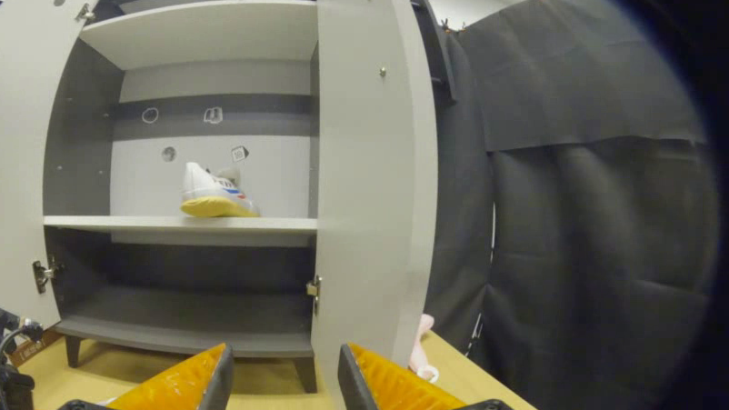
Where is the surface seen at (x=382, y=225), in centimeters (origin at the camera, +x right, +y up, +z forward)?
(1.2, -1.4, 19.0)

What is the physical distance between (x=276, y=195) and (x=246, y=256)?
0.171m

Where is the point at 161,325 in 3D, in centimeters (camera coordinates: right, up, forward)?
(-30.7, -21.4, 33.4)

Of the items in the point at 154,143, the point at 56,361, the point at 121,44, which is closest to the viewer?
the point at 56,361

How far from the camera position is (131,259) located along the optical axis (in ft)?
1.632

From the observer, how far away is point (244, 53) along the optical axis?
0.572 meters

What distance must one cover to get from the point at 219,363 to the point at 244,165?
582mm

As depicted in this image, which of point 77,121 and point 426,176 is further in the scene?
point 77,121

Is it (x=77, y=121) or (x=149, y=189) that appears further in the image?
(x=149, y=189)

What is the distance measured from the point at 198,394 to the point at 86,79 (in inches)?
26.64

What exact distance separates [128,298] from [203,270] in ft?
0.615

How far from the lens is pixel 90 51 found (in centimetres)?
31.6

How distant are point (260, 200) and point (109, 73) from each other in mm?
538

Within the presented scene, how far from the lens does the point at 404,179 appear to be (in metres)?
0.167

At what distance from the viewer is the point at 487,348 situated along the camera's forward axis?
3.407 ft

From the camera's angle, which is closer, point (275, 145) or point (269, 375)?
point (269, 375)

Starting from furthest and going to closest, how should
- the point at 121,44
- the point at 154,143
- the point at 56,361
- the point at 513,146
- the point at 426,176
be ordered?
the point at 513,146 → the point at 154,143 → the point at 121,44 → the point at 56,361 → the point at 426,176

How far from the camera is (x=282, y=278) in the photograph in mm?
611

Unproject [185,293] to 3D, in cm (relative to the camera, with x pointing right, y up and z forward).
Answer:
(-35.9, -20.4, 48.8)

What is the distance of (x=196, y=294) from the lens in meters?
0.496

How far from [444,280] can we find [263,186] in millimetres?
778

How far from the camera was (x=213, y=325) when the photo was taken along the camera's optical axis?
373mm

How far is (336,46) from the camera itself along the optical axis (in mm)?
304
